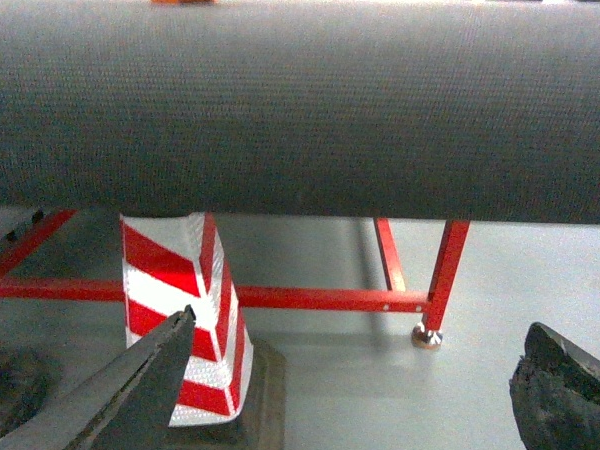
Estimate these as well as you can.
Looking through the camera, the spot at pixel 104,179 is about 6.2 inches away.
From the spot at pixel 153,220 to the spot at pixel 333,176 it is 17.9 inches.
The spot at pixel 104,179 lies at a distance from the spot at pixel 262,355 of about 33.5 inches.
When the spot at pixel 262,355 and the spot at pixel 587,179 are compared by distance to the camera, the closer is the spot at pixel 587,179.
A string stretched from the spot at pixel 228,176 to the spot at pixel 587,179 would measure 5.3 inches.
Along the camera's viewing axis, the spot at pixel 333,176 is 6.0 inches out.
Between the spot at pixel 153,220 and the spot at pixel 543,159, the nearer to the camera turns out to be the spot at pixel 543,159.
The spot at pixel 228,176 appears at a camera distance of 6.1 inches.
